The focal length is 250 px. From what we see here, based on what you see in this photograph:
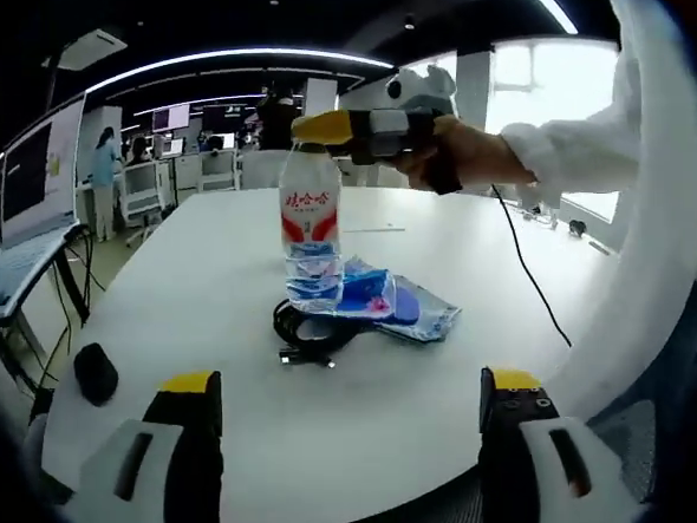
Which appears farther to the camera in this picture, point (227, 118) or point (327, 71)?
point (327, 71)

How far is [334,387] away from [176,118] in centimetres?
374.5

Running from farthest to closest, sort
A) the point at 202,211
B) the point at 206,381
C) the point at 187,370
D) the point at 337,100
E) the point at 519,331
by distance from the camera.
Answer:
the point at 337,100
the point at 202,211
the point at 519,331
the point at 187,370
the point at 206,381

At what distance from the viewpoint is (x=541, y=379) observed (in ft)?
0.765

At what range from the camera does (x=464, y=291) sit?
1.410 ft

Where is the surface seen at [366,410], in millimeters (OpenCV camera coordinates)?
(18, 148, 216)

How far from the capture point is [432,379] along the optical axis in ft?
0.828

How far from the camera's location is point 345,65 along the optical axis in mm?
4127

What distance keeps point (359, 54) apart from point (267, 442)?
4.971 m

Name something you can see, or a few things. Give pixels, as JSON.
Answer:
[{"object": "black cable", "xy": [301, 333]}, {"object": "water bottle", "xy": [310, 236]}]

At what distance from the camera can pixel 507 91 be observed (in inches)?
75.31

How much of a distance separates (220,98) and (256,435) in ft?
20.423

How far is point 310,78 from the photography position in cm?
477.7

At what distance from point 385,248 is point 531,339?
369mm

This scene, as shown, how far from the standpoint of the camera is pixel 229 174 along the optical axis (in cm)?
237.9

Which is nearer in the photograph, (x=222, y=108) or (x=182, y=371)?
(x=182, y=371)

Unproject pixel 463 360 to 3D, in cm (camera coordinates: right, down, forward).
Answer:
(14.8, 12.7, 27.8)

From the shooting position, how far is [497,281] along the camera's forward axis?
1.535 feet
